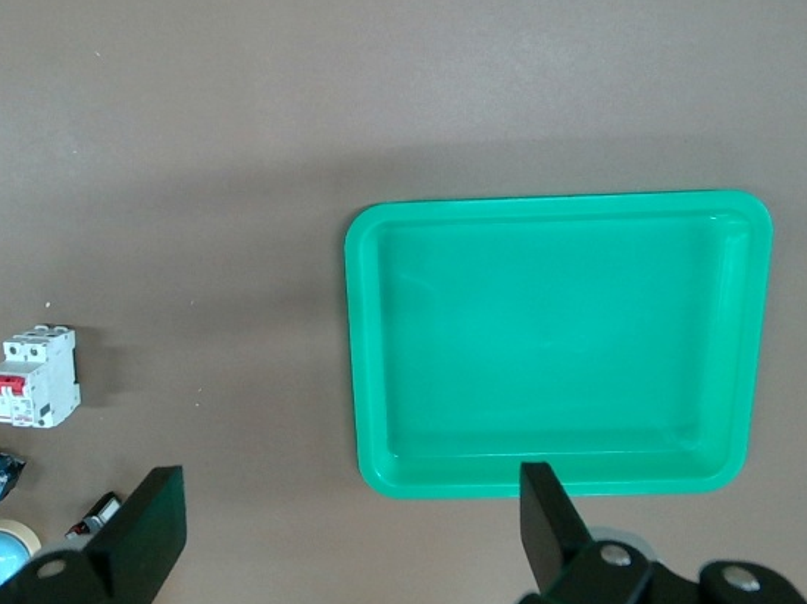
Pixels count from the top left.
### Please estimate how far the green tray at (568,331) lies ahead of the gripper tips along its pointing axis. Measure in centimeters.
32.0 cm

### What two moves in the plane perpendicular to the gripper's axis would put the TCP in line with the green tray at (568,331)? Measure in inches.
Right 6.5 in, down 1.3 in

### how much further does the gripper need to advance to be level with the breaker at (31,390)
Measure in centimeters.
28.5 cm

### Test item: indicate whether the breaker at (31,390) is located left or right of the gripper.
Left

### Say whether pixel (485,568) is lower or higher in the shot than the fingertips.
Lower

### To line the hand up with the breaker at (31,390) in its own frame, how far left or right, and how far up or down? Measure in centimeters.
Left 27.4 cm, down 7.2 cm

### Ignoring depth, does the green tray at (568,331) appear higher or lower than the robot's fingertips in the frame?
Higher

